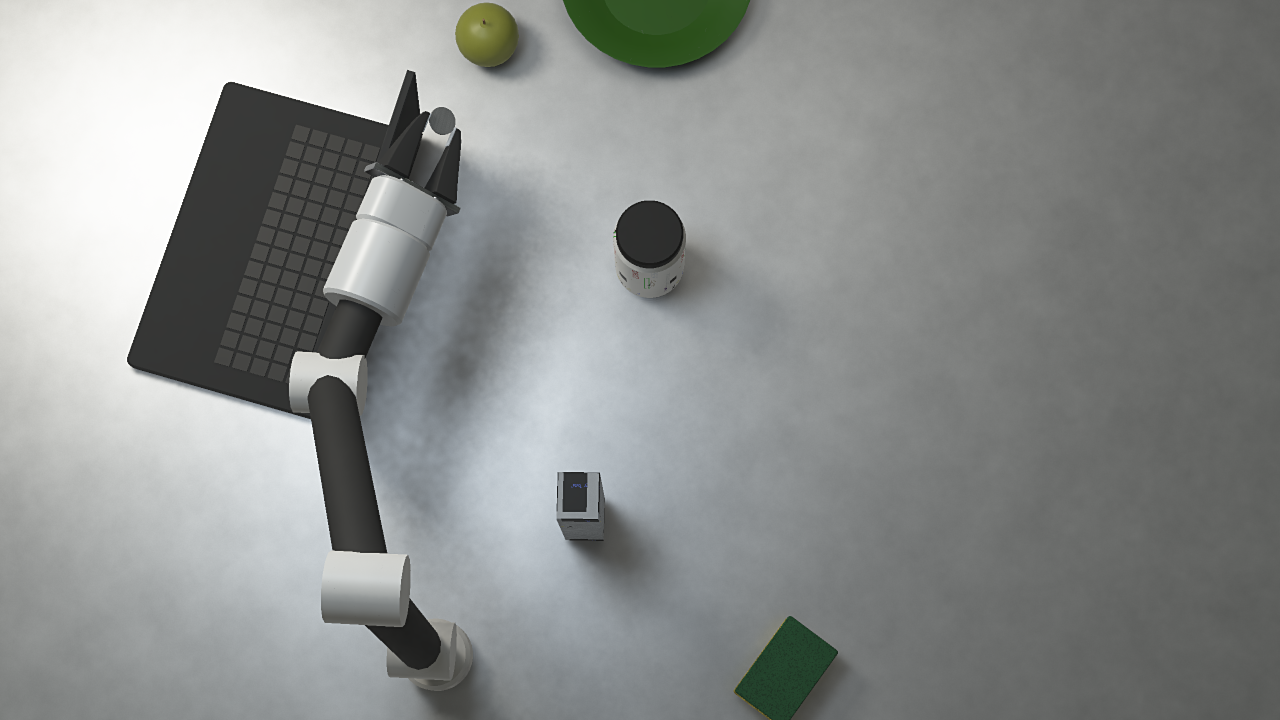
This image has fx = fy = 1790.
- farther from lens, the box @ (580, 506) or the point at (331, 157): The point at (331, 157)
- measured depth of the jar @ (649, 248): 172 cm
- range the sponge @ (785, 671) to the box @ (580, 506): 28 cm
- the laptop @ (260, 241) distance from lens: 184 cm
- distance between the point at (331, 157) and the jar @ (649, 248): 37 cm
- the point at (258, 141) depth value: 186 cm
